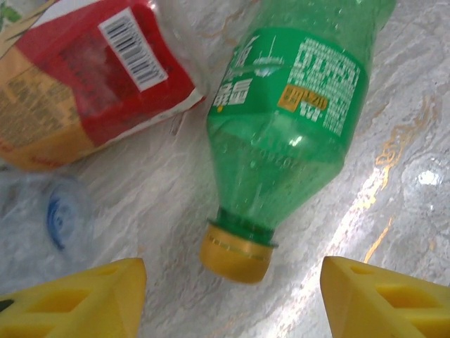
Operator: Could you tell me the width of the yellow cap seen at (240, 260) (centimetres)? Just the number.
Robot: 1.6
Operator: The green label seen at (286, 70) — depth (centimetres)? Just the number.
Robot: 9.4
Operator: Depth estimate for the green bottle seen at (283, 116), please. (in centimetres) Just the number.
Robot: 9.3
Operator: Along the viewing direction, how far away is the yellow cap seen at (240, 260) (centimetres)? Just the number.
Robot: 10.5
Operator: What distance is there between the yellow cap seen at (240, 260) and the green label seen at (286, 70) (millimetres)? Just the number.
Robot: 71
